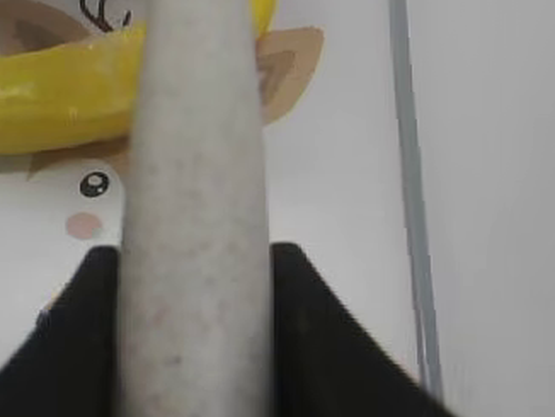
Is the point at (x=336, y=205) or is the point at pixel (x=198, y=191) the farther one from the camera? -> It's the point at (x=336, y=205).
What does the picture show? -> A close-up of a pale speckled elongated object between dark gripper parts, above a white surface with a cartoon face and a yellow banana-like object.
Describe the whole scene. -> A pale, speckled, elongated object fills the middle of the view, with dark gripper parts on either side of it at the bottom. Behind it, a shiny yellow banana-like object lies on a white surface printed with a cartoon animal face. A grey strip runs down the right side, with more pale surface beyond it.
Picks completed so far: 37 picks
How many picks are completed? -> 37 picks have been completed.
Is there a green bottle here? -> No, there isn't.
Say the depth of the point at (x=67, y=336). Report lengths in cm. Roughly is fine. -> The camera is 9 cm from the point at (x=67, y=336).
